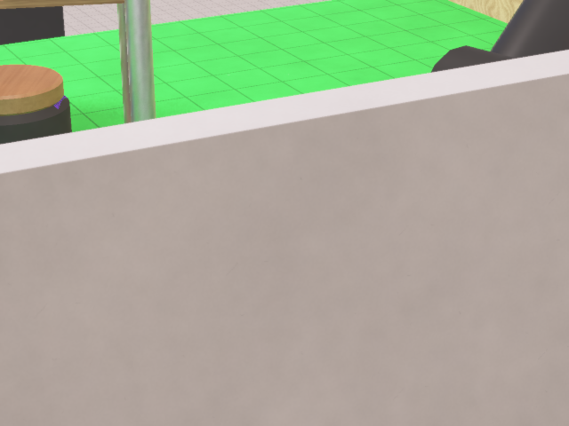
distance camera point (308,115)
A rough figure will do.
36 cm

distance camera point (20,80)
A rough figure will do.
99 cm

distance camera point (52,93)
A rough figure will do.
98 cm

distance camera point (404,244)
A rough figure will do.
39 cm

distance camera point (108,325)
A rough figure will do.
35 cm

